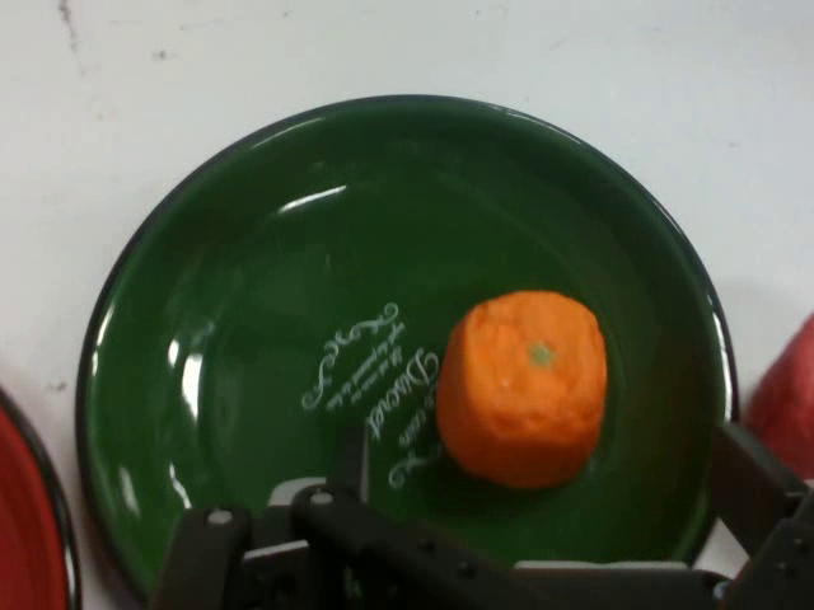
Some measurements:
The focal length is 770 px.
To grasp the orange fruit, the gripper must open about 2.1 inches.
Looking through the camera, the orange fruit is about 9.2 inches away.
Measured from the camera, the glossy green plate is 11.7 inches away.
